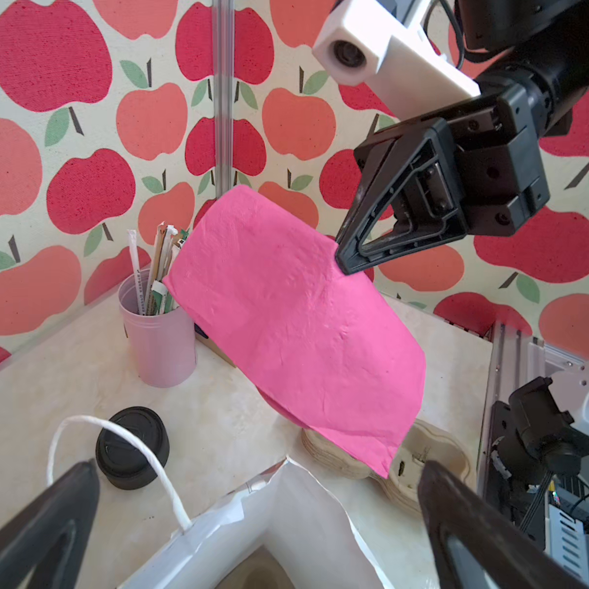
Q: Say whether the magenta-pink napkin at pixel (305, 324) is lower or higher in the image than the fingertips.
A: Higher.
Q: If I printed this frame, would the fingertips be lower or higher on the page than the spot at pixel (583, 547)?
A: Higher.
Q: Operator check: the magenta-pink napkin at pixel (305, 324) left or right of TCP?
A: Right.
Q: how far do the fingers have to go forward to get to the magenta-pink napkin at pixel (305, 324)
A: 10.3 cm.
